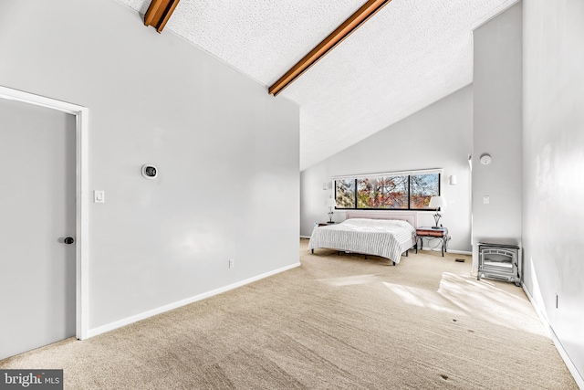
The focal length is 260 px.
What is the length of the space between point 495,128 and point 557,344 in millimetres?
3209

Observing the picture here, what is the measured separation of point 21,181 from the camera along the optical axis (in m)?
2.08

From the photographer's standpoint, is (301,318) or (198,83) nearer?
(301,318)

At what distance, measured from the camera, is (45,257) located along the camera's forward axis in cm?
220

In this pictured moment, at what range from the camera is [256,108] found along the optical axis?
4047 millimetres

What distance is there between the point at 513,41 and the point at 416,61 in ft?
4.39

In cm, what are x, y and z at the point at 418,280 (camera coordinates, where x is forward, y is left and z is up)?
(392, -190, -129)

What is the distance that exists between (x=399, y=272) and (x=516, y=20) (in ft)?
14.1

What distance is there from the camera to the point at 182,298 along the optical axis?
3.04 meters

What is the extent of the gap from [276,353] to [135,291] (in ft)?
5.21

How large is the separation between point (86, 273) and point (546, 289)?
14.0 feet

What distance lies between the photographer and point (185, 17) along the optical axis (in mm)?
2805

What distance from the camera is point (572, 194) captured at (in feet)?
6.01

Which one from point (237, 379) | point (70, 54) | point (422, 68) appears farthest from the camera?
point (422, 68)

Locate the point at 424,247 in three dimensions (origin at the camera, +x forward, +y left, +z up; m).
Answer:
(6.43, -3.27, -1.30)

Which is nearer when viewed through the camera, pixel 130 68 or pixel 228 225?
pixel 130 68

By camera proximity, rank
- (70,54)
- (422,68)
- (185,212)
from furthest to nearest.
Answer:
(422,68)
(185,212)
(70,54)

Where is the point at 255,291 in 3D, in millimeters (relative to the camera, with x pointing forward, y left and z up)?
(3482, 481, -1290)

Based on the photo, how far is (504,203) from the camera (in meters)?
4.06

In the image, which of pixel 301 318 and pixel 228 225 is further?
pixel 228 225

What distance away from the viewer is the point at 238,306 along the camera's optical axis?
2.99m

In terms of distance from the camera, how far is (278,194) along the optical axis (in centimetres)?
447

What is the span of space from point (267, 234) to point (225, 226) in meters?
0.88
